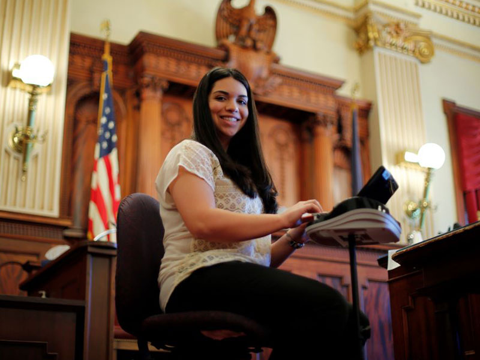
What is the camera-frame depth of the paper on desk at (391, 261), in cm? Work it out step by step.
Edges: (391, 249), (393, 269)
True size across the view ≈ 8.2 cm
Size in the image = √((393 − 391)² + (269 − 249)²) = 20 px
Focal length ≈ 690 px
Depth = focal length × true size ÷ size in the image = 690 × 8.2 ÷ 20 = 282.9 cm
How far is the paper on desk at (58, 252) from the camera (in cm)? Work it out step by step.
Edges: (45, 259), (67, 244)
True size across the view ≈ 15.6 cm
Size in the image = √((67 − 45)² + (259 − 244)²) = 27 px
Depth = focal length × true size ÷ size in the image = 690 × 15.6 ÷ 27 = 398.7 cm
